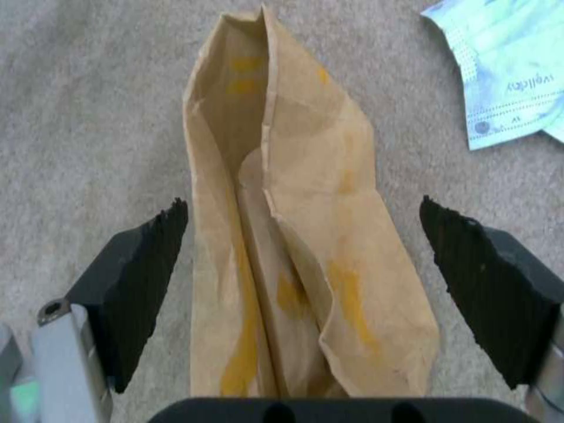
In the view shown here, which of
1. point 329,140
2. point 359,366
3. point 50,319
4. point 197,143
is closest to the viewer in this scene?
point 50,319

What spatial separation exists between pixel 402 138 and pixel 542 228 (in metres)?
0.09

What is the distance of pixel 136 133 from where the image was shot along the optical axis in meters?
0.23

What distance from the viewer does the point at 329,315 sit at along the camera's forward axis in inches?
5.05

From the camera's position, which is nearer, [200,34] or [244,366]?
[244,366]

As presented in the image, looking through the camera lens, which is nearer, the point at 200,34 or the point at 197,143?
the point at 197,143

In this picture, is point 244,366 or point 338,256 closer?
point 244,366

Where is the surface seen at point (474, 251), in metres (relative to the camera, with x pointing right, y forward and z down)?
(0.062, 0.093, 0.010)

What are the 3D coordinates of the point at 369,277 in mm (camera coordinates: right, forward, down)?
(45, 151, 25)

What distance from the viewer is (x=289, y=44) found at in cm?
14.8

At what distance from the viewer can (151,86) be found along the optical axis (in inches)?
9.37

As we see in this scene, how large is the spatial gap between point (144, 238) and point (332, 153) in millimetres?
106

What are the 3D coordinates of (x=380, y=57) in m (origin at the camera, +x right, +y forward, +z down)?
(0.070, 0.206, -0.084)

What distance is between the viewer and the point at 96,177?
0.747 feet

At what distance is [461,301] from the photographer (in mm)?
100

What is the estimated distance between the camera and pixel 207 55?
0.477ft

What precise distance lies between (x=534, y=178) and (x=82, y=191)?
31.4 centimetres

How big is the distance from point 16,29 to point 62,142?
0.385 feet

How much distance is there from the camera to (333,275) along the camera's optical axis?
149 mm

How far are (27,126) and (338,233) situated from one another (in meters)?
0.28

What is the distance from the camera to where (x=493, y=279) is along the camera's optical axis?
0.280 ft

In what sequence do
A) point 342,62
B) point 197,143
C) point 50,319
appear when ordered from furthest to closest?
point 342,62 → point 197,143 → point 50,319

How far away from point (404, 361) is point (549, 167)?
0.13 meters
